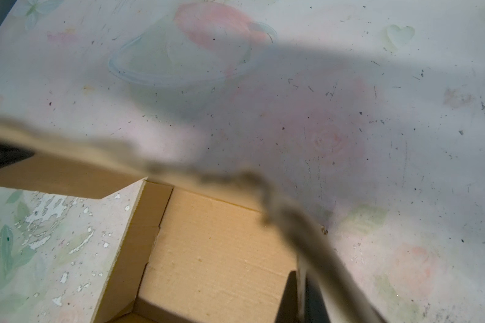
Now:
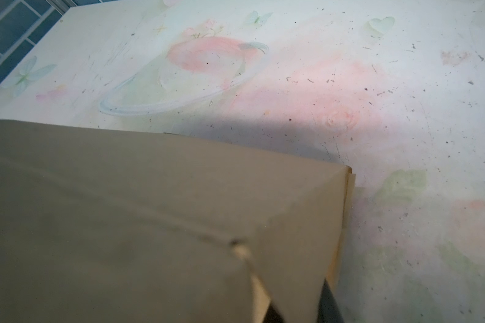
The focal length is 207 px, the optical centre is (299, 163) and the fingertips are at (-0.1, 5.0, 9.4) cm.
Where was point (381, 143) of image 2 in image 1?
[358, 175]
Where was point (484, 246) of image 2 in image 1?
[411, 284]
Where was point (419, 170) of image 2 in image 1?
[382, 209]
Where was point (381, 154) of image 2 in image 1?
[355, 185]
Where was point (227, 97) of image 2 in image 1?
[229, 86]
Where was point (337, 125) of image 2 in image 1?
[324, 145]
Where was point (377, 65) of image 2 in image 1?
[379, 88]
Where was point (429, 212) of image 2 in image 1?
[378, 247]
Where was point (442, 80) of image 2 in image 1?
[435, 123]
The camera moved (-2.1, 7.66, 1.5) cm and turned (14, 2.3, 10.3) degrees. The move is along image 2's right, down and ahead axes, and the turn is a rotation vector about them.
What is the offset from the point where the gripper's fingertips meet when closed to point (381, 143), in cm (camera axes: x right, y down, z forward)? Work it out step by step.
Same point in image 1: (358, 175)
Lens distortion: small
Without the rotation = (358, 175) rotated by (-14, -2.3, -10.3) degrees = (357, 216)
Shift in y = 216 − 143 = 73 px
Pixels from centre = 216 − 163 = 53 px
Depth = (focal length × move down − pixels from centre × move ahead) / shift = (207 × 7.66 − 53 × 1.5) / 73 = (1585.62 − 79.5) / 73 = 1506.12 / 73 = 20.6 cm
Right of the camera ≈ 8.2 cm
Down from the camera ≈ -1.8 cm
From the fingertips = (right, down, depth) − fingertips = (8.2, -1.8, 20.6) − (-0.1, 5.0, 9.4) = (8.3, -6.8, 11.2) cm
Is that point where the fingertips would close? no
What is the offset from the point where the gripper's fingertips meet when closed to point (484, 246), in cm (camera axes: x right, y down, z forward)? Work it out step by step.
Same point in image 1: (411, 284)
Lens distortion: small
Without the rotation = (411, 284) rotated by (-14, -2.3, -10.3) degrees = (448, 333)
Shift in y = 333 − 246 = 87 px
Pixels from centre = 333 − 163 = 170 px
Depth = (focal length × move down − pixels from centre × move ahead) / shift = (207 × 7.66 − 170 × 1.5) / 87 = (1585.62 − 255) / 87 = 1330.62 / 87 = 15.3 cm
Right of the camera ≈ 13.7 cm
Down from the camera ≈ 5.7 cm
From the fingertips = (right, down, depth) − fingertips = (13.7, 5.7, 15.3) − (-0.1, 5.0, 9.4) = (13.8, 0.7, 5.9) cm
Is that point where the fingertips would close? no
